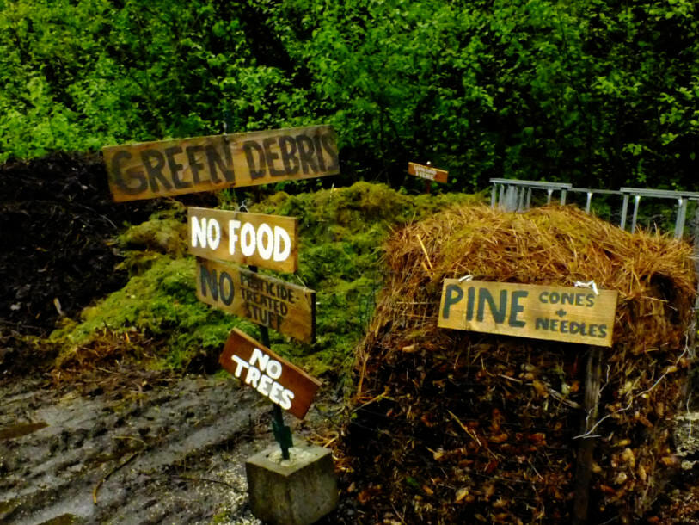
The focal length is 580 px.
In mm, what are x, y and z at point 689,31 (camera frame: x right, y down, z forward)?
(4997, -3388, 8496)

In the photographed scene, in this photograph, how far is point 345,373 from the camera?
200 inches

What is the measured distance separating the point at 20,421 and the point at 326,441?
8.43 feet

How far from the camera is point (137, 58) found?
37.5 ft

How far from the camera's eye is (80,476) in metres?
3.84

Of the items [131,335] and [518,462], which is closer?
[518,462]

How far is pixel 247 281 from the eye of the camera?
3.03m

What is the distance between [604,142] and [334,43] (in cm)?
472

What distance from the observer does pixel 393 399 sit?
9.82ft

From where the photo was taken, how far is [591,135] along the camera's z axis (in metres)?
9.47

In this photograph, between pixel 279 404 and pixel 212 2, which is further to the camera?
pixel 212 2

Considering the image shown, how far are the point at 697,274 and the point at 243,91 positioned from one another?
777 centimetres

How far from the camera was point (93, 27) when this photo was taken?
442 inches

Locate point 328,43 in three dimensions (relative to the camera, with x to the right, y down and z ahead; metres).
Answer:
(-0.33, -3.33, 8.82)

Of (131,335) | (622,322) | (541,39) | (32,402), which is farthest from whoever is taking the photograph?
(541,39)

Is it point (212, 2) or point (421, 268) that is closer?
point (421, 268)

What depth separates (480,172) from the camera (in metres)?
9.62

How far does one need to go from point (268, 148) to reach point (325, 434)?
7.17ft

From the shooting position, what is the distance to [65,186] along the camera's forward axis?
8105 mm

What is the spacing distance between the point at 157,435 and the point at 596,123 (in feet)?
27.1

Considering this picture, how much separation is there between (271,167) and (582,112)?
7723 millimetres

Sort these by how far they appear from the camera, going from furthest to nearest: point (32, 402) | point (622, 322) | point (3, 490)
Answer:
point (32, 402) > point (3, 490) > point (622, 322)

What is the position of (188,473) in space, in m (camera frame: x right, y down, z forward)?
(-1.06, 1.40, 3.84)
